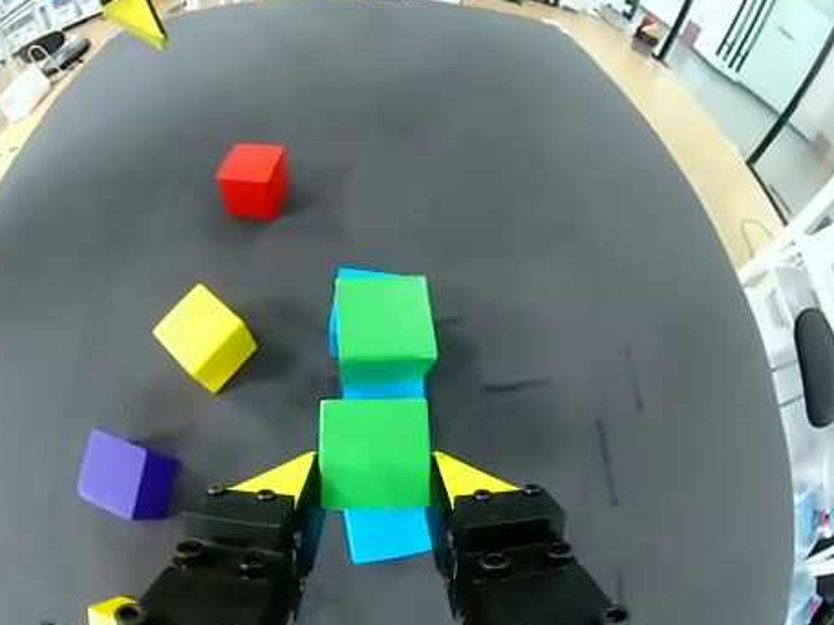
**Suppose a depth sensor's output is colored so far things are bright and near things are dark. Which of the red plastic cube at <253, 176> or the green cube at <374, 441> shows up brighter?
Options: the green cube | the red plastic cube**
the red plastic cube

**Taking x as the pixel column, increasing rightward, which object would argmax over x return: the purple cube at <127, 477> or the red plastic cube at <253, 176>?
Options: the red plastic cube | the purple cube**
the red plastic cube

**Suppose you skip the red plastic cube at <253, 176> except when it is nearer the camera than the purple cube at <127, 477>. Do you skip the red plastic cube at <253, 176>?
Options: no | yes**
yes

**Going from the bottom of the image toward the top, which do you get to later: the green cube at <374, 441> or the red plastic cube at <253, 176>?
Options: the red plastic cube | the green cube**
the red plastic cube

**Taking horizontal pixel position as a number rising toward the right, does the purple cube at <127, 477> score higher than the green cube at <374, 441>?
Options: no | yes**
no

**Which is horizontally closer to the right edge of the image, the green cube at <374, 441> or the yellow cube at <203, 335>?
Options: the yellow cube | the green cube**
the green cube

